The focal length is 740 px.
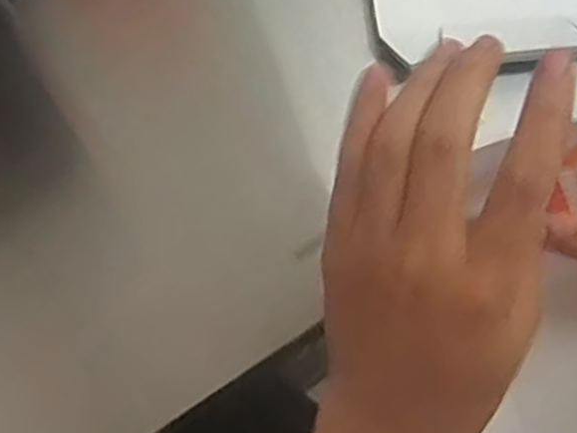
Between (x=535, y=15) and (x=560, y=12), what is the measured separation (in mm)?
23

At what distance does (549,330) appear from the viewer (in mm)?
420

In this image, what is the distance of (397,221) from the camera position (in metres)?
0.243

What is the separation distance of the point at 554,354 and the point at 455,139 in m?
0.228

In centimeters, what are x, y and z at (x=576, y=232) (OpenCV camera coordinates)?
(13.2, 0.8, 32.6)

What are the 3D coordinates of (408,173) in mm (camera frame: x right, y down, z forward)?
(40, -14, 241)

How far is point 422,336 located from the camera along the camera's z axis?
0.809 ft

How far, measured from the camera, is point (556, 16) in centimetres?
50.2

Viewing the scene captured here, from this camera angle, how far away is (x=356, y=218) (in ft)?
0.838

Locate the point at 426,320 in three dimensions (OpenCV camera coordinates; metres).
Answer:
(0.046, 0.034, 0.244)

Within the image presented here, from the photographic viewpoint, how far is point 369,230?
0.251m

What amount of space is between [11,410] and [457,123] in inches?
24.24

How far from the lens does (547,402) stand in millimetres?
415

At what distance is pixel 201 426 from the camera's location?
0.717 meters

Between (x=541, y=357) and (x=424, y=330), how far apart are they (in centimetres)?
20.6

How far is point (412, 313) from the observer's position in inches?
9.67
